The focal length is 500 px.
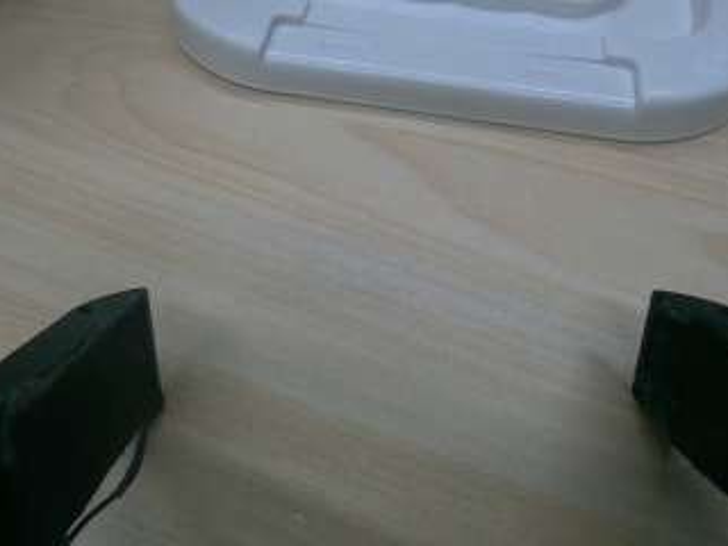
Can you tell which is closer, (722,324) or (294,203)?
(722,324)

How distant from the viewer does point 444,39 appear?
0.437 feet

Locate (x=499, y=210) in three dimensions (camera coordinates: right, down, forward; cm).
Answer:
(3.2, -1.5, 11.7)

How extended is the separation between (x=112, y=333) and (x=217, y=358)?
33 mm

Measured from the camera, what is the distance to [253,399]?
96 mm

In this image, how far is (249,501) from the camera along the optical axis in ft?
0.286

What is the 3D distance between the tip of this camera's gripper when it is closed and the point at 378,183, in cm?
2.9

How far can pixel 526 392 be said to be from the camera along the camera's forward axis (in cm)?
9.8

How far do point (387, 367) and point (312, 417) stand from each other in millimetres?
18

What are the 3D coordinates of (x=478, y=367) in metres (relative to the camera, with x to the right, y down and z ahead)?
(0.023, 0.019, 0.100)

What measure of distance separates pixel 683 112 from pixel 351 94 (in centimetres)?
8.2

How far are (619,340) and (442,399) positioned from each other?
0.040m

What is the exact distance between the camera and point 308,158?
0.124m

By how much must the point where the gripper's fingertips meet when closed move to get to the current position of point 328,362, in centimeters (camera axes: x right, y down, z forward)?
(-1.3, 1.2, -1.3)

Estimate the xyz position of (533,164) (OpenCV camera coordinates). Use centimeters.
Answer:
(4.2, -2.7, 12.4)

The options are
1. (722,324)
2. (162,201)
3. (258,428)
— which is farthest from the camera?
(162,201)

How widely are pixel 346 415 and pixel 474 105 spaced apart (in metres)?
0.083

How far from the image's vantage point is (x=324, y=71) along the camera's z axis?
12.6cm

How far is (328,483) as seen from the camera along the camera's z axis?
0.089 metres

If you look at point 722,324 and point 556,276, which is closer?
point 722,324

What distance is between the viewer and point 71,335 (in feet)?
0.213

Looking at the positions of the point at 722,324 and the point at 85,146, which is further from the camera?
the point at 85,146

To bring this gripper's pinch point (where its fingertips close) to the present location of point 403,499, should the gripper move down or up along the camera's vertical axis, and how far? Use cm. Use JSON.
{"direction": "down", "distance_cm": 3.4}

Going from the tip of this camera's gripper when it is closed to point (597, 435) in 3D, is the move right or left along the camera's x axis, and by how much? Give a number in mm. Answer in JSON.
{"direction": "right", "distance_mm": 38}

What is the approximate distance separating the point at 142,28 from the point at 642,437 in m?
0.166

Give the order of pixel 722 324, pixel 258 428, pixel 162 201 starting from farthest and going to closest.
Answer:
pixel 162 201 → pixel 258 428 → pixel 722 324

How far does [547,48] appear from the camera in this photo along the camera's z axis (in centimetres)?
13.2
